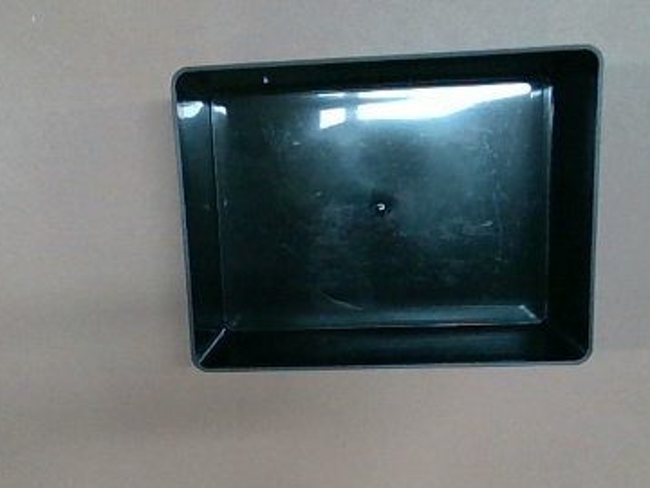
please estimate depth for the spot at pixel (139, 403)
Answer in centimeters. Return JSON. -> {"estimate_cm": 68.3}
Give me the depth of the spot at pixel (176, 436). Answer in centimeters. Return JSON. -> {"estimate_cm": 68.4}
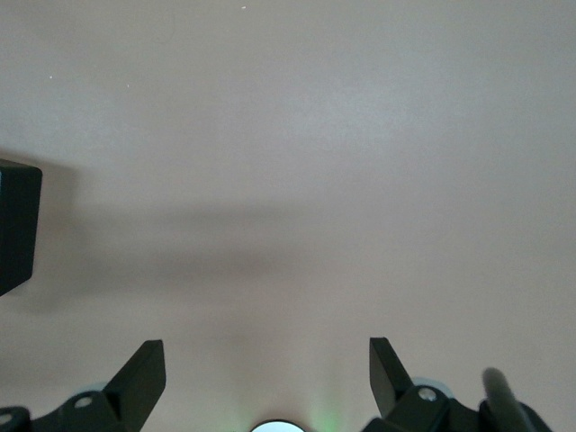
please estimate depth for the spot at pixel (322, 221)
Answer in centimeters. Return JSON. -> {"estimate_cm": 64.0}
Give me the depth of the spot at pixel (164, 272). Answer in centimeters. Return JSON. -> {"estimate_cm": 67.1}
